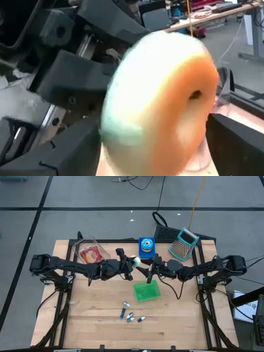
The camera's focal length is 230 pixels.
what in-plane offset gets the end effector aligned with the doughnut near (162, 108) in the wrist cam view 0.1 centimetres to the right and 1.6 centimetres up to line up with the doughnut near (162, 108).
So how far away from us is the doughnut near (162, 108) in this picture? It's 8.6 centimetres away.
